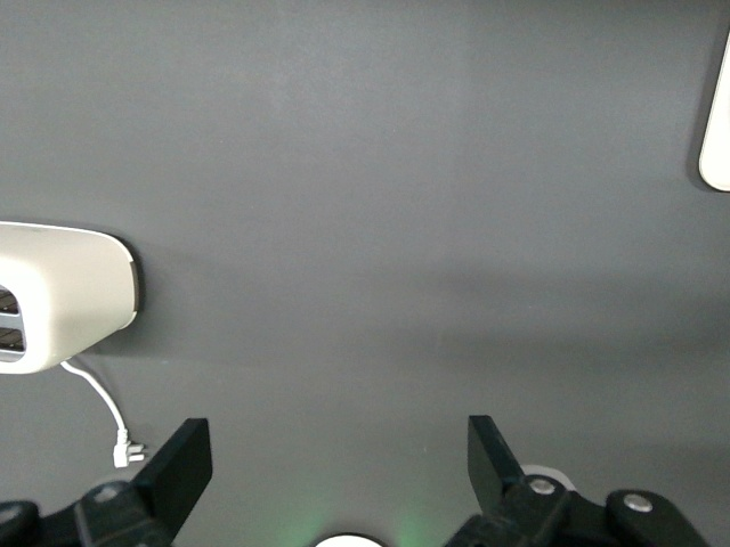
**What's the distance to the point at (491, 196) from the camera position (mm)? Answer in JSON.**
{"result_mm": 520}

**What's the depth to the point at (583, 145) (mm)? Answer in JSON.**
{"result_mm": 496}

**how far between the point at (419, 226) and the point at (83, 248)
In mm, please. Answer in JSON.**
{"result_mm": 394}

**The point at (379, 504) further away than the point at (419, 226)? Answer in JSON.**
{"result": true}

